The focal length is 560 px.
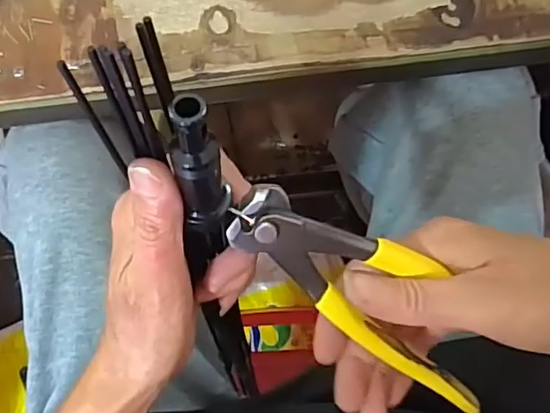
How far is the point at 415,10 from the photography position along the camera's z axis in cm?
39.7

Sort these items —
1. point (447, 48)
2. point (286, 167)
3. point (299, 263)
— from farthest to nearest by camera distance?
point (286, 167), point (447, 48), point (299, 263)

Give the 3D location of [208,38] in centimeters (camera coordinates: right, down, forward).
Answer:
(-4.8, -12.0, 38.9)

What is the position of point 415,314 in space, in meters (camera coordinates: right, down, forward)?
(0.058, 0.044, 0.244)

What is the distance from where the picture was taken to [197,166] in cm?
20.7

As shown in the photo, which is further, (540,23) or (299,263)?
(540,23)

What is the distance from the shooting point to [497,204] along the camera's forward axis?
1.412 ft

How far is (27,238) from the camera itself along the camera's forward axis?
1.397 feet

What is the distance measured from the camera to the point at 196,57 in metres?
0.387

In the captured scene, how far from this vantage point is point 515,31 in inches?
15.53

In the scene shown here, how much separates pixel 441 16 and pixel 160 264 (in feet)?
0.930

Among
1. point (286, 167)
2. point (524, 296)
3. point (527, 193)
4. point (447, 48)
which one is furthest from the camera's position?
point (286, 167)

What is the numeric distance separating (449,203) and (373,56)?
0.442 ft

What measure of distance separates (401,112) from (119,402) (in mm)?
326

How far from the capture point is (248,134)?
1.105 metres

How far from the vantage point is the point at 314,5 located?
39.8 cm

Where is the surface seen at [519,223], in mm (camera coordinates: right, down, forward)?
(184, 11, 443)

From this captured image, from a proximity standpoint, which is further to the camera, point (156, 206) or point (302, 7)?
point (302, 7)

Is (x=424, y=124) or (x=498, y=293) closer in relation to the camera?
(x=498, y=293)

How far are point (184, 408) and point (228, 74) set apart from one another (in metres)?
0.267

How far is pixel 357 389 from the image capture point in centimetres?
28.7

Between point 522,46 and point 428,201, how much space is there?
135mm

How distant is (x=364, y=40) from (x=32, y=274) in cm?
30.5
